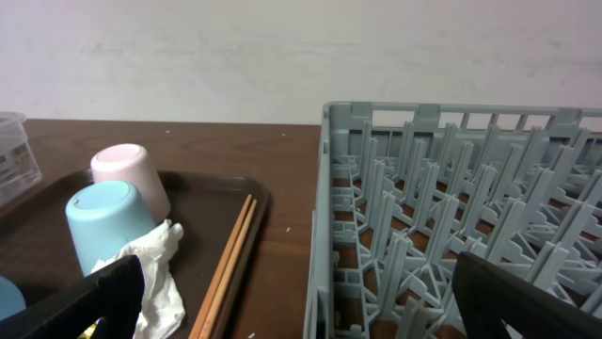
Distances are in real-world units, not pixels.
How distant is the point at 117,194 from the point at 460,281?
27.0 cm

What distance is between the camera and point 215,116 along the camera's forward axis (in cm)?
61.4

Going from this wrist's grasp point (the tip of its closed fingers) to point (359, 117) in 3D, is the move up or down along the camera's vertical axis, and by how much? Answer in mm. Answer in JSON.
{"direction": "up", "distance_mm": 106}

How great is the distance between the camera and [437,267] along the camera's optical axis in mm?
282

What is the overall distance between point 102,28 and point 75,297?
0.633 m

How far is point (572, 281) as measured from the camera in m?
0.275

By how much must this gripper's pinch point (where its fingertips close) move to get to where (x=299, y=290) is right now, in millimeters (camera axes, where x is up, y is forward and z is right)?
(-77, 186, 1)

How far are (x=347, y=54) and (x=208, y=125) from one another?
0.985 ft

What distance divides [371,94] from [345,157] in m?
0.181

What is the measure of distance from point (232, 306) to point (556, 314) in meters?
0.243

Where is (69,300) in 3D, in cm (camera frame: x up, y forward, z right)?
(-2.9, 6.5, -5.0)

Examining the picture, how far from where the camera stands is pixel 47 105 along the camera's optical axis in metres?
0.632

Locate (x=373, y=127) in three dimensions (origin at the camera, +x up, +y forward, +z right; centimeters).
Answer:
(5.8, 43.3, 10.7)

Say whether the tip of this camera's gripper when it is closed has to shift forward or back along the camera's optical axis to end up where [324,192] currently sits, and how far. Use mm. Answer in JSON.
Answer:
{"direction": "forward", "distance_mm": 144}

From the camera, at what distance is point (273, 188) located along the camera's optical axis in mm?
422

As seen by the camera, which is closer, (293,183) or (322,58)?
(293,183)

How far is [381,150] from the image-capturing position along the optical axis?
44.2cm

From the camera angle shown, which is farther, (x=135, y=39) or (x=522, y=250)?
(x=135, y=39)

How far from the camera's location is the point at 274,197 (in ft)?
1.326

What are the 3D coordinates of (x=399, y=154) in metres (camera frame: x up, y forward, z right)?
(0.019, 0.419, 0.139)

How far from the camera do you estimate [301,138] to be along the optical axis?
55.4 cm

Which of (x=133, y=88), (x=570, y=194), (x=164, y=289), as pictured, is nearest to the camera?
(x=164, y=289)

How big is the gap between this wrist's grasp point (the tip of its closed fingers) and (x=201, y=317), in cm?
19.1

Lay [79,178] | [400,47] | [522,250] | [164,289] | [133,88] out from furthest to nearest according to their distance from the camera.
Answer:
1. [133,88]
2. [400,47]
3. [79,178]
4. [522,250]
5. [164,289]

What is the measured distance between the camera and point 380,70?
1.790 feet

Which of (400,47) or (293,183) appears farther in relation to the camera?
(400,47)

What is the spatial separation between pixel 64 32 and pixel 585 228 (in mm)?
839
